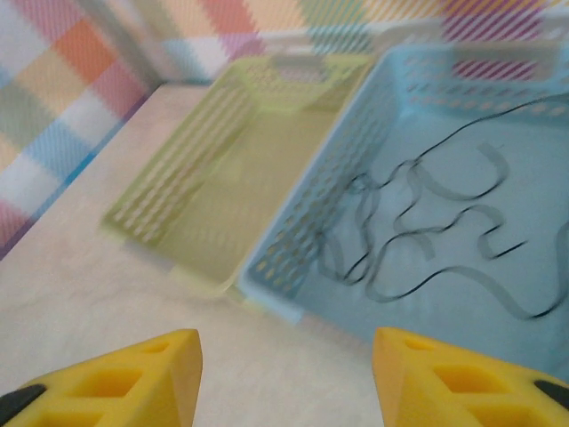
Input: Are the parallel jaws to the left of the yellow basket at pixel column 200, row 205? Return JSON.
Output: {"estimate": false}
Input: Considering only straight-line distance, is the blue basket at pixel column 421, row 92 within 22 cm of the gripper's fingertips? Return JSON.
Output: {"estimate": false}
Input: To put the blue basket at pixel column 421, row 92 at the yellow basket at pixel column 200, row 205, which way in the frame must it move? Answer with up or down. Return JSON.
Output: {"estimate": "down"}
